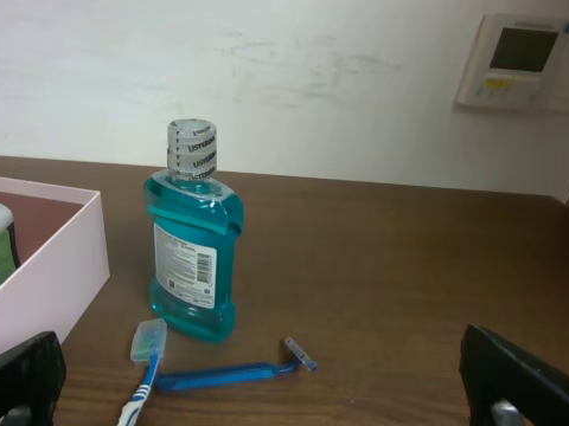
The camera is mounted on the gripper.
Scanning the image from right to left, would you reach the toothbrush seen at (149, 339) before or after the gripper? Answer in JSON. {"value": "after"}
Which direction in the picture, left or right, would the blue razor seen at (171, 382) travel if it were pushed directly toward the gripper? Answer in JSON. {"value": "right"}
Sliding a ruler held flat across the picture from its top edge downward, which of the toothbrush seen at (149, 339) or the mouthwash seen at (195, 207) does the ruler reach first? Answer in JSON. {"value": "the mouthwash"}
